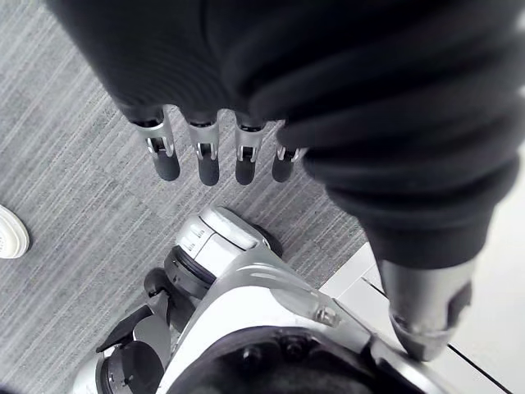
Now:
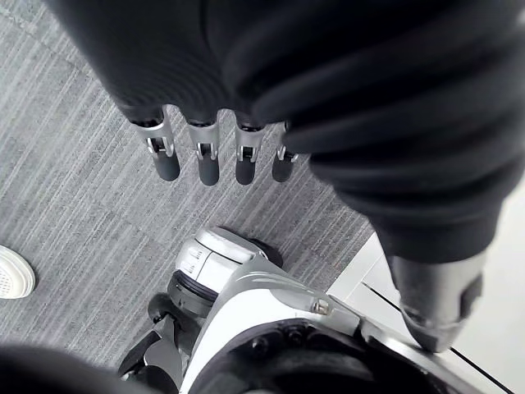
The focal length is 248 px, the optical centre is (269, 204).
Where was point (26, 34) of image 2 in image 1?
out of view
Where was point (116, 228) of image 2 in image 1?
[117, 198]
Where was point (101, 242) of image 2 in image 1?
[101, 210]
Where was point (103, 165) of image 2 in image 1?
[110, 130]
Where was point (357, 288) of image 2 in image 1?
[356, 283]
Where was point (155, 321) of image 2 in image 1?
[150, 295]
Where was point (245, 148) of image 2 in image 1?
on the gripper
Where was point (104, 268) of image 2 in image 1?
[102, 238]
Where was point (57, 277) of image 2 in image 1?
[51, 241]
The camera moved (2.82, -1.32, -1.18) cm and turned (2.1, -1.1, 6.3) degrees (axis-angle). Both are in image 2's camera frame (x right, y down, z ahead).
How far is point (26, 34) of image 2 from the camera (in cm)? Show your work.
Same point in image 1: out of view, so can't triangulate
Depth: about 53.6 cm
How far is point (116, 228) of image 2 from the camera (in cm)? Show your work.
Same point in image 1: (117, 198)
Lens distortion: small
Corrected for the turn = (117, 198) rotated by (-2.1, 1.1, -6.3) degrees = (124, 223)
Disparity in x = 124 - 116 = 8 px, too small to triangulate
Depth: about 58.9 cm
